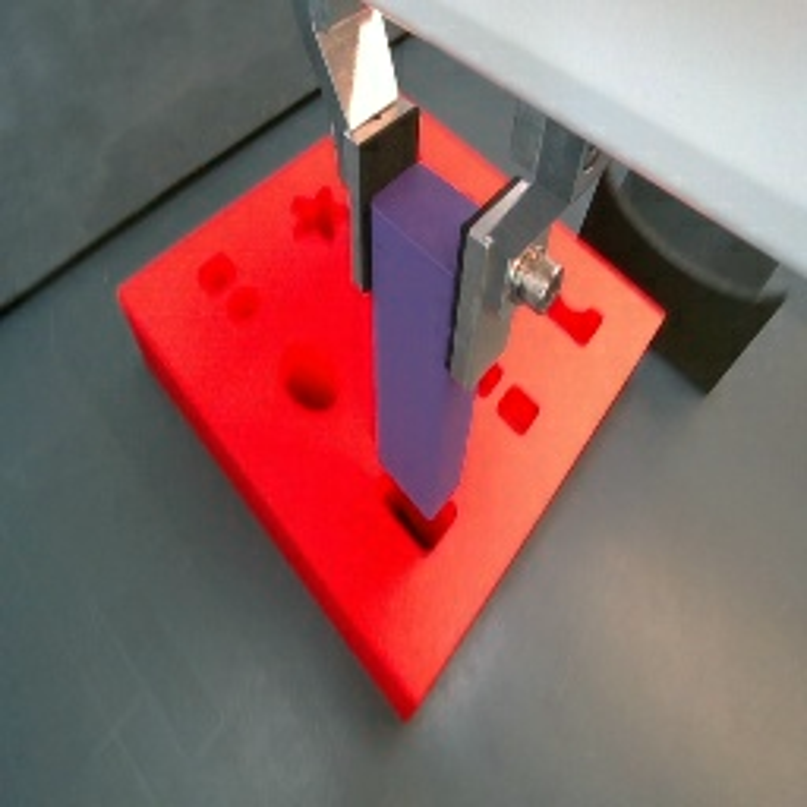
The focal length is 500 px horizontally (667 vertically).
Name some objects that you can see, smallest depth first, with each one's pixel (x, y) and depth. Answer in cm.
1. red shape sorter board: [256, 326]; 27.0 cm
2. black plastic part: [710, 319]; 31.1 cm

